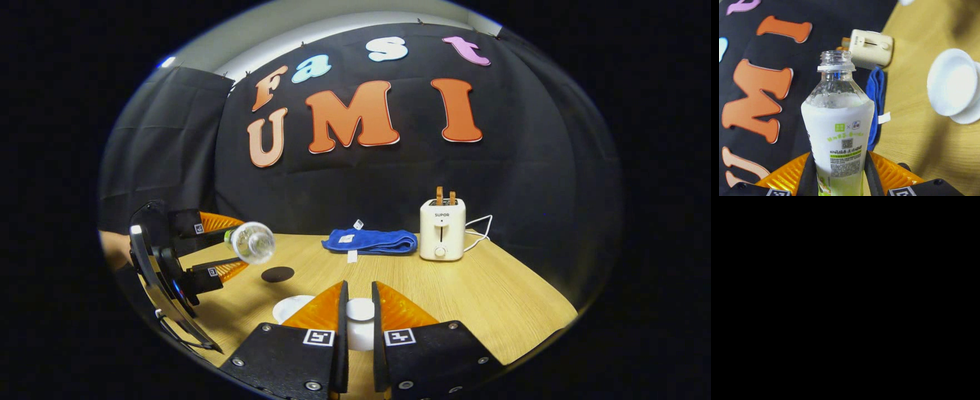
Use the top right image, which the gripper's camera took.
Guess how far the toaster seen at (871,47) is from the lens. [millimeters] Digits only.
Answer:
463
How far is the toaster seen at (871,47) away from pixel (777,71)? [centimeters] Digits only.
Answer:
41.7
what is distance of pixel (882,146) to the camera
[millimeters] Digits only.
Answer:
400
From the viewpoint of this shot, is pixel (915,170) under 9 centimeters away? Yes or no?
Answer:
No.
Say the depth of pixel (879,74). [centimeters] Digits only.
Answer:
51.0
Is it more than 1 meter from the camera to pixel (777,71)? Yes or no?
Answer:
No.
